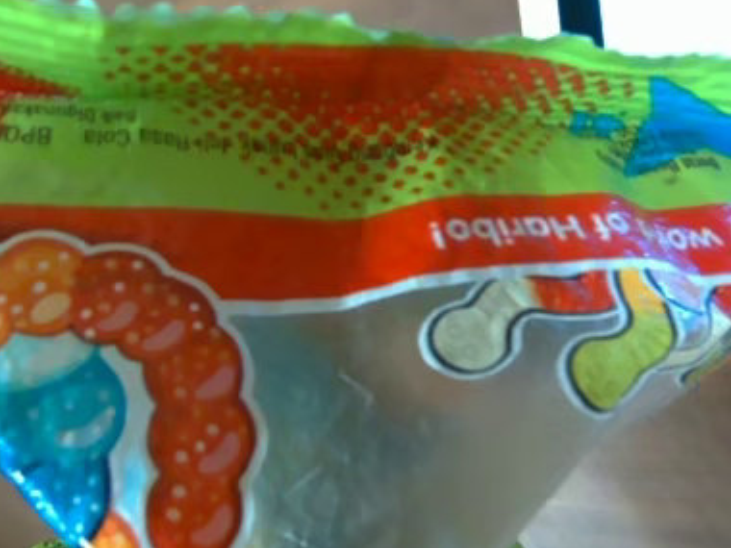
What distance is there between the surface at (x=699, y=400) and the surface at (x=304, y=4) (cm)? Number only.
19.3
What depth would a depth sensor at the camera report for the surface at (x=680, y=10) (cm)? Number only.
17.3
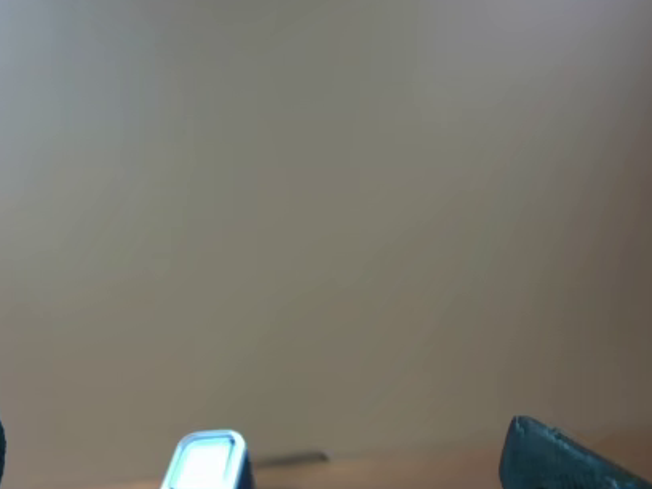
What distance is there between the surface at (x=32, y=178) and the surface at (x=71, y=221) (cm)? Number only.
7.9
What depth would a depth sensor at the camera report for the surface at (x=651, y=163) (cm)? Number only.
59.5
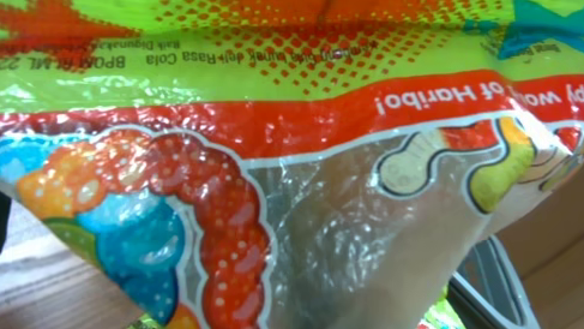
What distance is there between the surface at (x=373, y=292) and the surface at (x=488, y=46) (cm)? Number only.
6.6
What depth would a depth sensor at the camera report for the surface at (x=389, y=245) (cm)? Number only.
7.2
